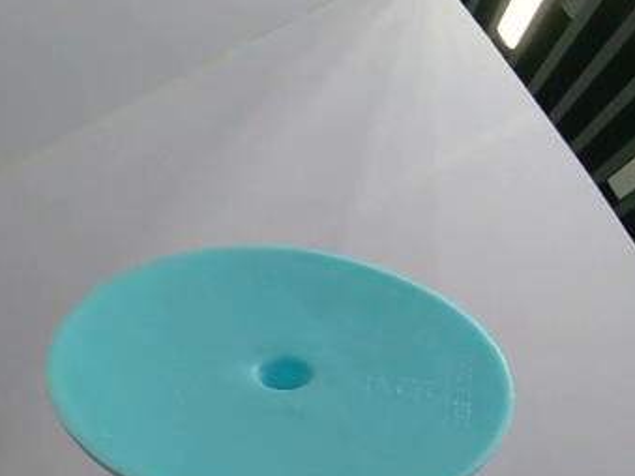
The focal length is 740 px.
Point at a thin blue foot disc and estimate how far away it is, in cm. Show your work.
Position in the image: (268, 386)
Opposite edges: (51, 386), (510, 386)
Size in the image = 510 - 51 = 459 px
True size ≈ 6.6 cm
Depth = focal length * true size / size in the image = 740 * 6.6 / 459 = 10.6 cm
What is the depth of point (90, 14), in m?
0.68
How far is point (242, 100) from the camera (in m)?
0.83
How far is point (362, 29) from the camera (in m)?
0.83
